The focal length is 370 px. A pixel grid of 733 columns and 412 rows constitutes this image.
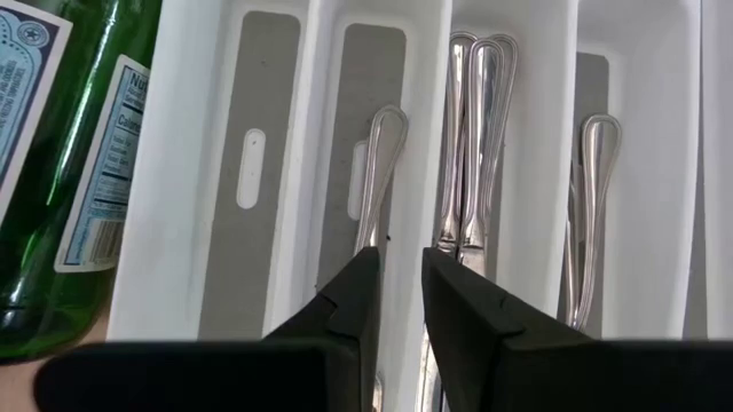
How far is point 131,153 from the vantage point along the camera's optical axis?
152 millimetres

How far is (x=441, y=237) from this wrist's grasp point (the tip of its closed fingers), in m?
0.091

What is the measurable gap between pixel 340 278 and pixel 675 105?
198 millimetres

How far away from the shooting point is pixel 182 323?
184mm

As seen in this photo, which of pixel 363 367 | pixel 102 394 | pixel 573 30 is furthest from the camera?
pixel 573 30

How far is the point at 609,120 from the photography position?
208mm

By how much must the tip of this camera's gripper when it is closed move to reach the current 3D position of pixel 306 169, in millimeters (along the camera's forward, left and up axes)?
(61, 37, 34)

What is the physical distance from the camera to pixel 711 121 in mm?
213

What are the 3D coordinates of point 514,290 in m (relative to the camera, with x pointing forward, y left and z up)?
(0.190, -0.078, -0.044)

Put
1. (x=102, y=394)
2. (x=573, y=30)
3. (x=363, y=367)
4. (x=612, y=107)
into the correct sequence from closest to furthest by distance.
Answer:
1. (x=102, y=394)
2. (x=363, y=367)
3. (x=573, y=30)
4. (x=612, y=107)

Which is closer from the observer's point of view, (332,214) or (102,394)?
(102,394)

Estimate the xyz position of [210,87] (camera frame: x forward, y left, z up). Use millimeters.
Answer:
(190, 79, 60)

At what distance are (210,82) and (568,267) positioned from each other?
0.211 meters

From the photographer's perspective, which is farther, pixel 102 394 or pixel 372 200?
pixel 372 200

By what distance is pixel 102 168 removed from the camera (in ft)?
0.471

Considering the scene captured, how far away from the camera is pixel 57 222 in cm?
13.4

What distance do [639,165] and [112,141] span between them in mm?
251

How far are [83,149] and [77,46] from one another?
0.038 m

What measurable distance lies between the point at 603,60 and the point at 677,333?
150 mm

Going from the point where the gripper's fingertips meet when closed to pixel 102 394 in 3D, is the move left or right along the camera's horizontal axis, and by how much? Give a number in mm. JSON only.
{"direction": "left", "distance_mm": 35}

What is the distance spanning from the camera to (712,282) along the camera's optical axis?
20.3 cm

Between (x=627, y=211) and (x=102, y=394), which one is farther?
(x=627, y=211)

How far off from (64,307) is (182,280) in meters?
0.049

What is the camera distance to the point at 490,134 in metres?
0.203

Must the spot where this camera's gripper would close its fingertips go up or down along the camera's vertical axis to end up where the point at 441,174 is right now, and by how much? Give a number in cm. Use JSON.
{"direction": "up", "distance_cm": 3.5}

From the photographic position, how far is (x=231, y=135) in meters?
0.198

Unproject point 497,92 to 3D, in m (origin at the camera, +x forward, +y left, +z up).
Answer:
(0.205, -0.074, 0.063)
